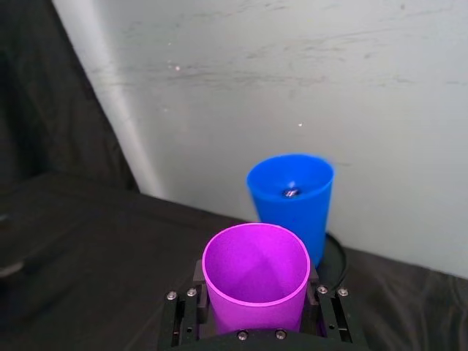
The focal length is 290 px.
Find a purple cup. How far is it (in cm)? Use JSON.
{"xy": [256, 263], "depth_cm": 16.1}
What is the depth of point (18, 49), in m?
0.69
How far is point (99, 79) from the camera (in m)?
0.92
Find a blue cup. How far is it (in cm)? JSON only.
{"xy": [289, 186], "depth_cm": 24.5}
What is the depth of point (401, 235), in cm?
66.4
